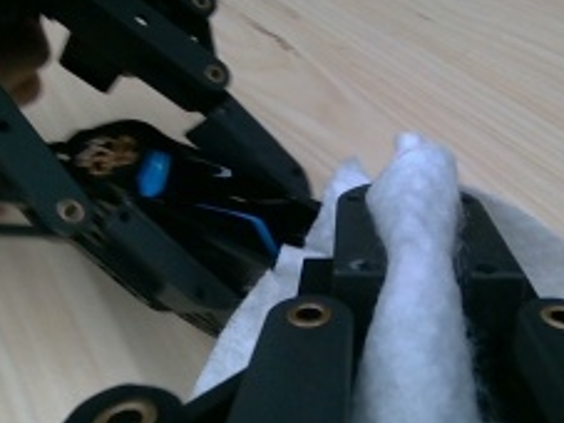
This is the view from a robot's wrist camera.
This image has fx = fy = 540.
**By what amount is pixel <88, 235> deeper than pixel <537, 399>?
a) 3 inches
b) 10 inches
c) 18 inches
d) 6 inches**
a

**What's the depth to pixel <473, 202>?
a) 2 inches
b) 4 inches**
b

**Quick one: pixel <535, 135> nearer the lens than the bunched white wipe at <416, 302>?
a) No
b) Yes**
a

**How far do you reckon pixel <473, 202> is from the bunched white wipe at <416, 302>?
a) 4 inches
b) 1 inch
c) 7 inches
d) 2 inches**
b

**Roughly how far is pixel <309, 80> from pixel <537, 399> in the actual scene?
a) 5 inches
b) 19 inches
c) 9 inches
d) 2 inches**
c

**Does pixel <450, 192> sit beyond the 6 inches mark from the camera?
a) Yes
b) No**
b

**How far back from the lens is pixel <204, 299>?
a) 24 inches
b) 12 inches
c) 50 inches
d) 6 inches**
d

